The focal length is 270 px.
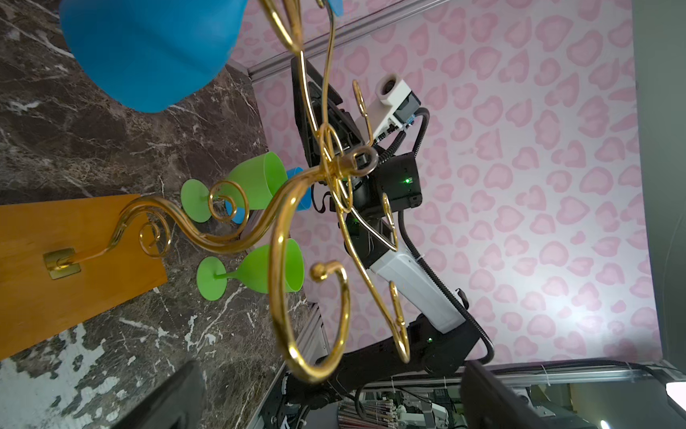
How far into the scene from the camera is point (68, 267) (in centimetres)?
26.1

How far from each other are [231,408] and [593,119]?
1.023 metres

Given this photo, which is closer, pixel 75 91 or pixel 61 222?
pixel 61 222

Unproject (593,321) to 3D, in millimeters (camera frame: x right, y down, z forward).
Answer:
(701, 283, 784)

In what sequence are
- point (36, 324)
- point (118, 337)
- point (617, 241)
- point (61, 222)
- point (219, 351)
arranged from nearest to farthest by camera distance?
1. point (36, 324)
2. point (61, 222)
3. point (118, 337)
4. point (219, 351)
5. point (617, 241)

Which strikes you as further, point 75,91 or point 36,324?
point 75,91

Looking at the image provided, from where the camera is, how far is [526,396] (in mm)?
802

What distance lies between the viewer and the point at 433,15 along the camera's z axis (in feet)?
2.386

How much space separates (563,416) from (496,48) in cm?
91.6

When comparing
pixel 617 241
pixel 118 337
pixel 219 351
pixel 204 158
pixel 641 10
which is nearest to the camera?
pixel 118 337

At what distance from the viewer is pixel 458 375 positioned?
2.572ft

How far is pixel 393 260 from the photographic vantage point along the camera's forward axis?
0.418 m

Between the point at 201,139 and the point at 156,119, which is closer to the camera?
the point at 156,119

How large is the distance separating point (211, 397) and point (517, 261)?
831mm

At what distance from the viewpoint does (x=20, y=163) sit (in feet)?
0.843

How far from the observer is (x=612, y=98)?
70.0 cm

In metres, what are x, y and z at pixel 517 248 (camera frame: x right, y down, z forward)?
(0.499, 0.093, 0.799)

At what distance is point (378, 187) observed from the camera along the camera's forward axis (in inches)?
15.28

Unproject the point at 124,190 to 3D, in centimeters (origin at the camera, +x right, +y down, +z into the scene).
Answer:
(-30.3, -3.1, 35.7)

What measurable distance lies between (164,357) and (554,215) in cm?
94.4

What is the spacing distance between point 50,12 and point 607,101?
107.8cm

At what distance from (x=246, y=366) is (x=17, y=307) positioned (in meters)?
0.376

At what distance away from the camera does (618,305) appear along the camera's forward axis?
2.519 feet
